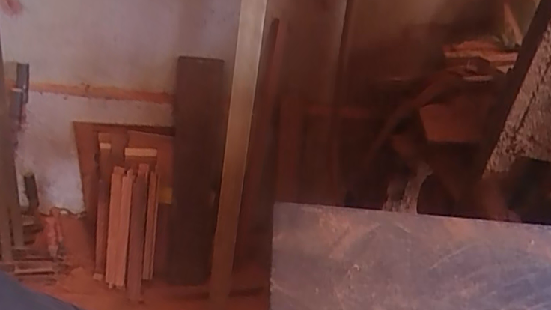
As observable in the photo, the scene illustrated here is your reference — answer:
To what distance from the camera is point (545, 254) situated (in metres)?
0.480

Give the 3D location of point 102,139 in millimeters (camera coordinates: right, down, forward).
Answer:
(-534, -47, 1441)

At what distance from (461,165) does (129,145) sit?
0.926m

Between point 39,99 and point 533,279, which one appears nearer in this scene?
point 533,279

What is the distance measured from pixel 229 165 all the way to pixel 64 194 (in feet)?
2.276

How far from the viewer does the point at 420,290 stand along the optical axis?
16.67 inches

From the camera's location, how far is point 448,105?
115.0 cm

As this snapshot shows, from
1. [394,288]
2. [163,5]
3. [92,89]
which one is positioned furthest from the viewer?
[92,89]

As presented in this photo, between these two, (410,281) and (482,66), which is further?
(482,66)

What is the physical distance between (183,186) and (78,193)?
1.214ft

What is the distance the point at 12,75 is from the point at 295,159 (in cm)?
89.8

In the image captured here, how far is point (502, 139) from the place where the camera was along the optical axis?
0.742 metres

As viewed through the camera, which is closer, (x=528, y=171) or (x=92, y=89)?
(x=528, y=171)

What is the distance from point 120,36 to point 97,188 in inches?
19.00

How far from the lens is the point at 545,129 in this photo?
727 mm

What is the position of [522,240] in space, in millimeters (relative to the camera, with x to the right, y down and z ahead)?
(259, 90, 491)

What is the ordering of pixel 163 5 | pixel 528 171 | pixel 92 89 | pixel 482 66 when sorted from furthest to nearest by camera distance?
1. pixel 92 89
2. pixel 163 5
3. pixel 482 66
4. pixel 528 171

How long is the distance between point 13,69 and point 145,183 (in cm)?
51.8

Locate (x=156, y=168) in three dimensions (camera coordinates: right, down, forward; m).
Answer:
(-0.349, 0.041, 1.375)

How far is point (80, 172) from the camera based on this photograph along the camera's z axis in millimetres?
1526

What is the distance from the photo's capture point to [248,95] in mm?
1078

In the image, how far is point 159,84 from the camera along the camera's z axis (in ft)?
4.676

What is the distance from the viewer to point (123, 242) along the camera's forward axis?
4.631 ft
